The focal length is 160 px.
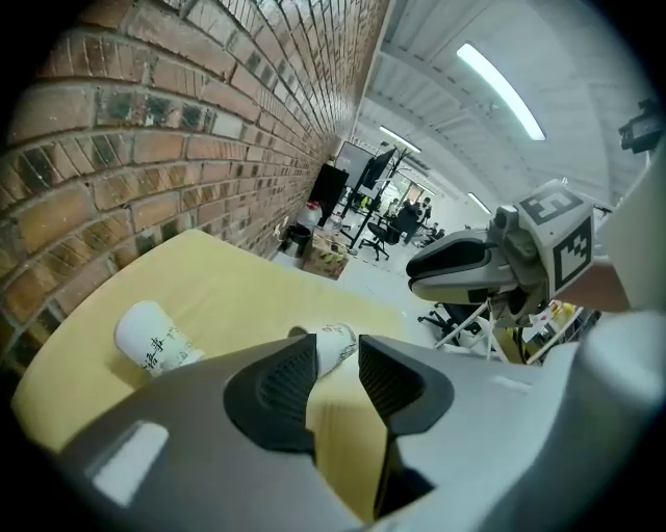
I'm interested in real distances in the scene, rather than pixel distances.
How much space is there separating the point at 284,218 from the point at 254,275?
3.860 ft

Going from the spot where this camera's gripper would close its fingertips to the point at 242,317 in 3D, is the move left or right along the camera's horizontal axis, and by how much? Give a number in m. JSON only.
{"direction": "left", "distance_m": 0.154}

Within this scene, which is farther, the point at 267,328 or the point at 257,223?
the point at 257,223

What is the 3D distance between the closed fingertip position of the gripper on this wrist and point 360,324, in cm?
22.7

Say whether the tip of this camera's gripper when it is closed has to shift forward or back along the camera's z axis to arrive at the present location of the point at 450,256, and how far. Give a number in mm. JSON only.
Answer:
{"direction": "forward", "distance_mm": 57}

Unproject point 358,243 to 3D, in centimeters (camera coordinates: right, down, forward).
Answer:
(43.5, -30.1, 294.8)

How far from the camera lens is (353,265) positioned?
2218 mm

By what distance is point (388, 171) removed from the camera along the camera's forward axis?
6.896ft

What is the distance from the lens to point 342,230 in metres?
3.15

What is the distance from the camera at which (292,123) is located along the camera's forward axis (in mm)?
588

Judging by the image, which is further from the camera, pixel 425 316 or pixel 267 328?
pixel 425 316

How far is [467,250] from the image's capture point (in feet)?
0.50

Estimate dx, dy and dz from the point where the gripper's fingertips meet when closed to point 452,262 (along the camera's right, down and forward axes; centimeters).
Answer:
(13.4, -5.0, 5.7)

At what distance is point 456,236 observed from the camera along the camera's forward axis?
0.17m

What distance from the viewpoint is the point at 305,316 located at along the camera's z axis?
10.86 inches

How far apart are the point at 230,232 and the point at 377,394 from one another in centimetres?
67.2

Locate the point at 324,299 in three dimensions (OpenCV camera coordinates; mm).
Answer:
(-25, 87, 333)

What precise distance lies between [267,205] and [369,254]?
231.8 centimetres

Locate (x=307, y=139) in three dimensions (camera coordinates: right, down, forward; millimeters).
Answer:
(-190, -813, 907)

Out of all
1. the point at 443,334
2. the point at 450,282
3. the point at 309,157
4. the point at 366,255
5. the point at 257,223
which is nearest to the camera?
the point at 450,282

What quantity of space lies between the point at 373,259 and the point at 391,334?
8.155 feet

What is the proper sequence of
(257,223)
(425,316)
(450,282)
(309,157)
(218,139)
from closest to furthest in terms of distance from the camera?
1. (450,282)
2. (218,139)
3. (257,223)
4. (309,157)
5. (425,316)

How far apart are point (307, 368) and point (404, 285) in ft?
8.63

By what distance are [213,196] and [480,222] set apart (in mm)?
5733

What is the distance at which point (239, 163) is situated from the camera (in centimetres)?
41.0

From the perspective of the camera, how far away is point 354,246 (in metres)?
2.83
